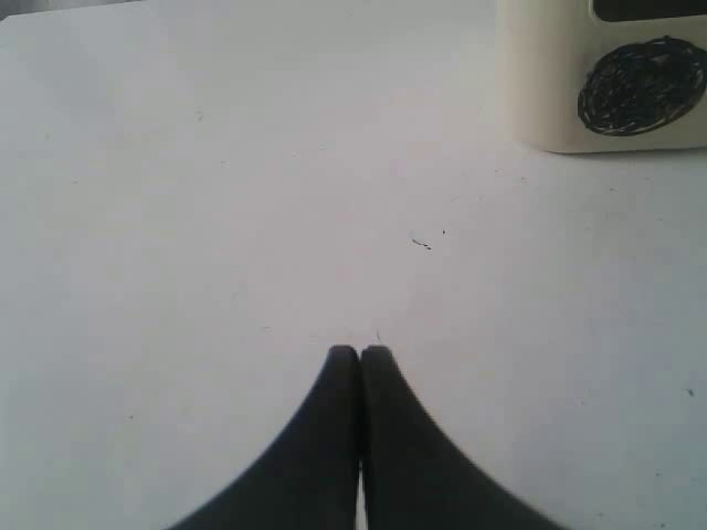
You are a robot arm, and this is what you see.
range offset point (681, 24) behind point (610, 512) ... 7.6 centimeters
point (519, 18) observed depth ... 30.0 centimeters
lens-to-point (221, 119) distance ... 44.5 centimeters
nearer item, point (55, 54) vs point (118, 505) ... point (118, 505)
spatial distance point (118, 505) to point (610, 512) ... 19.7 centimeters
point (77, 512) depth ... 23.2 centimeters
straight-line distance point (55, 54) to point (519, 18) ... 48.2 centimeters
